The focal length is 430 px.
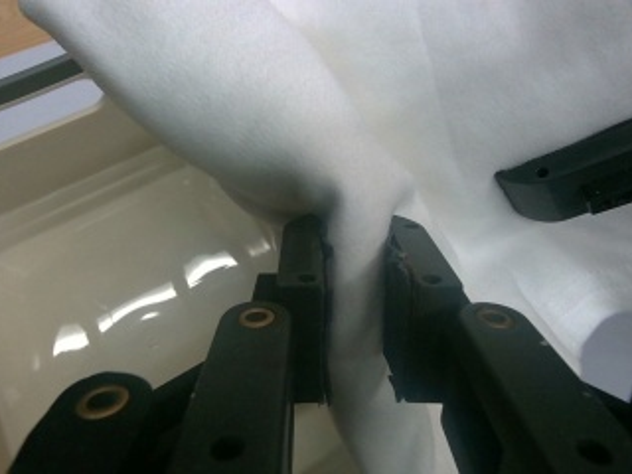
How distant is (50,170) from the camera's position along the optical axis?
10.39 inches

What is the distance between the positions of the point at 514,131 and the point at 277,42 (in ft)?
0.191

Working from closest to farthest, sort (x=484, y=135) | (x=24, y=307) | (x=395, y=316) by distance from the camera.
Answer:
(x=395, y=316) < (x=484, y=135) < (x=24, y=307)

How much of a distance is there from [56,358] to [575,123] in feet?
0.884

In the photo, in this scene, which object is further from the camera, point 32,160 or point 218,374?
point 32,160

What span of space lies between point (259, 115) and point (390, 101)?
0.108 ft

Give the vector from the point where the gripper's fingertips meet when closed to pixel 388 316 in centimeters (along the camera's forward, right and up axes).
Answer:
(-2.5, 0.6, -1.4)

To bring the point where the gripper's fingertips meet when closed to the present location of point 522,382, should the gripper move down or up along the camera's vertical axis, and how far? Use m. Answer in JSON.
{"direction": "down", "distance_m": 0.016}

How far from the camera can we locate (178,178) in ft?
0.952

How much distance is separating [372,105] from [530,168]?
0.041 m

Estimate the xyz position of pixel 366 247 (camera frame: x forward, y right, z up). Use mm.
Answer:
(86, 10, -2)

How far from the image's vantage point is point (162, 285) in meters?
0.261

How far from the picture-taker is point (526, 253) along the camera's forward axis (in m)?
0.114

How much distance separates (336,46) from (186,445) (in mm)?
85

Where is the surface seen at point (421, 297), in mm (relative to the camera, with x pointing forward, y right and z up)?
(72, 18, -10)

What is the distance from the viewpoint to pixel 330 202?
0.088m

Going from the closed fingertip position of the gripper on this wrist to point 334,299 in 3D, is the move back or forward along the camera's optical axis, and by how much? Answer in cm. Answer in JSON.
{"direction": "back", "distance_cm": 2.5}

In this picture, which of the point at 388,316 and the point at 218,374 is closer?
the point at 218,374

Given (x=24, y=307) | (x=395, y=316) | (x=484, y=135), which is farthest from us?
(x=24, y=307)

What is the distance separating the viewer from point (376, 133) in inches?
3.89

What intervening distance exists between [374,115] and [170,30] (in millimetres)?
46

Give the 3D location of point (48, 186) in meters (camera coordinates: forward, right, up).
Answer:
(0.271, -0.172, 0.032)

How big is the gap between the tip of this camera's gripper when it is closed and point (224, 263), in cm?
17.1

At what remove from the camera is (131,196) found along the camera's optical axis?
283 millimetres

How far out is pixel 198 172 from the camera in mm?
293

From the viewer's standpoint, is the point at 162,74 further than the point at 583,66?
No

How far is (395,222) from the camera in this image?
0.093 metres
